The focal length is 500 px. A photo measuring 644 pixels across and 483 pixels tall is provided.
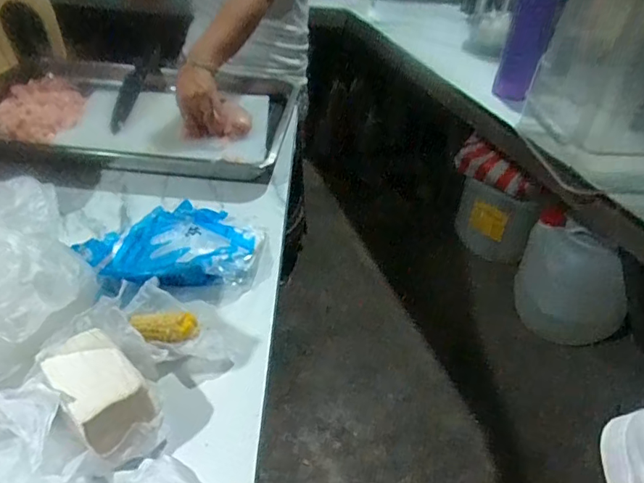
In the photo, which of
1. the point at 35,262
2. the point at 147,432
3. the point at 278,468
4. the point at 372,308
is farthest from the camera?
the point at 372,308

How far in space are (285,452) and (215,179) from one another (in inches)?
28.38

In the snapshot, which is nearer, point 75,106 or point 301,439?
point 75,106

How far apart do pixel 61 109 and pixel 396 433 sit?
3.391 ft

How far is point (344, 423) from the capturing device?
48.97 inches

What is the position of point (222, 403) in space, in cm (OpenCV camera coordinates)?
(-9.7, 15.7, 48.1)

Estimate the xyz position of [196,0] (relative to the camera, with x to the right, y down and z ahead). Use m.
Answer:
(-0.304, -0.586, 1.207)

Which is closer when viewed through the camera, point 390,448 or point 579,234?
point 390,448

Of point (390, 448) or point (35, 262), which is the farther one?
point (390, 448)

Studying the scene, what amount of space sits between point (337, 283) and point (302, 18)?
2.663ft

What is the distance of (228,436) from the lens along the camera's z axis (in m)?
0.45

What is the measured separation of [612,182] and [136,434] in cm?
90.0

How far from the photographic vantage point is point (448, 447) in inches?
47.77

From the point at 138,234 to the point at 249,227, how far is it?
14.8 cm

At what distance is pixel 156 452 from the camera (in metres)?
0.43

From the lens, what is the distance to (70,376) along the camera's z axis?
1.345 feet

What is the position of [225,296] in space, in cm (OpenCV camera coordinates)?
(-11.5, 6.6, 59.0)

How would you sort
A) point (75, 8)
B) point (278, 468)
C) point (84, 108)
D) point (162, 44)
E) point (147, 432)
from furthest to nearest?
1. point (75, 8)
2. point (162, 44)
3. point (278, 468)
4. point (84, 108)
5. point (147, 432)

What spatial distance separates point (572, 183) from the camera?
3.059 feet

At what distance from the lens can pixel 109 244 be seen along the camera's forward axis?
2.067 feet

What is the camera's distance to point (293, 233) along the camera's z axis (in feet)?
5.58

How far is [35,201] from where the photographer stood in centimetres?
43.2

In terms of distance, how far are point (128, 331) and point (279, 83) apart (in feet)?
2.61
